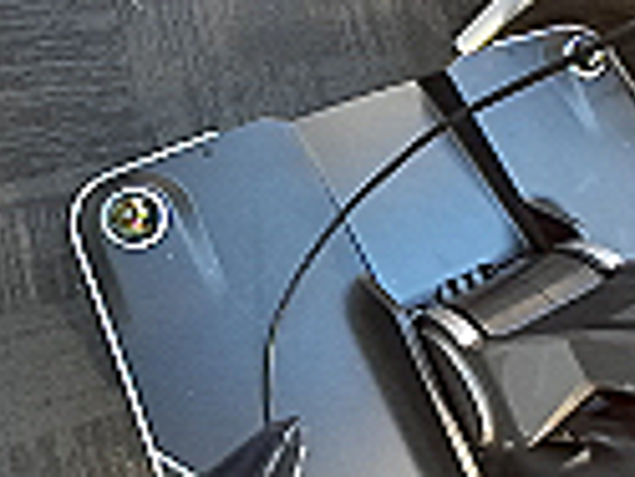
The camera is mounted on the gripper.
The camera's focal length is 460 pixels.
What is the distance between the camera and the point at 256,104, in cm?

The depth is 70.3 cm.

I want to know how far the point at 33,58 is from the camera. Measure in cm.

67.6 cm or so.

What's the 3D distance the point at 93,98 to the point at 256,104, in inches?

Around 8.9 in, point to point.

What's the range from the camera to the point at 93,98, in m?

Approximately 0.674 m.

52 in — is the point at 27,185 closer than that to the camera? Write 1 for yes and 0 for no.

1

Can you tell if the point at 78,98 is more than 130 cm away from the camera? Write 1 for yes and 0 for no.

0

